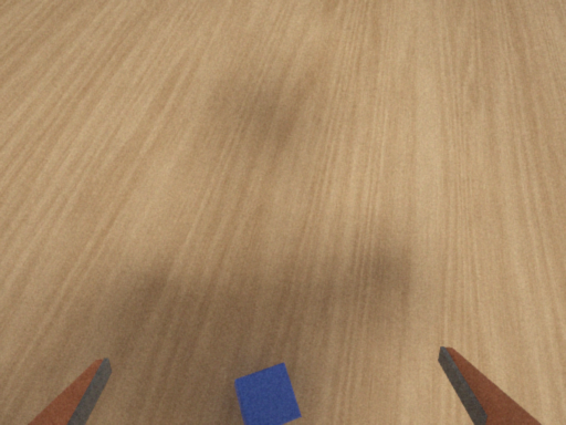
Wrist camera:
1. In this photo, does the cube at <266, 396> lie less than 22 cm from the point the shot was taken from? Write 1 for yes and 0 for no.
1
2. What's the depth to pixel <243, 120>? In cm, please.
22.8 cm
3. I want to know how far pixel <505, 49> is from the camera. In cm, please.
30.7 cm
4. distance from camera to pixel <61, 43>? In cm, please.
24.1 cm
5. Would pixel <409, 79> be farther from the viewpoint than pixel <481, 364>? Write 1 for yes and 0 for no.
1
